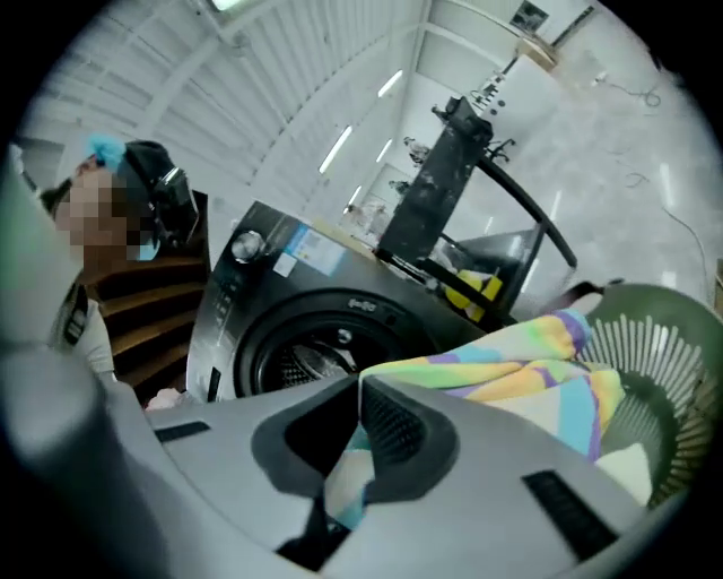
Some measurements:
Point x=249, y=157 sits 1.6 m from the camera.
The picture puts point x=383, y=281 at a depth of 0.3 m.
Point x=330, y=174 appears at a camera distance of 3.5 m.
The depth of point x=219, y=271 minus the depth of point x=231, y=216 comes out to -1.1 m.
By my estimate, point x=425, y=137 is 3.7 m from the camera.
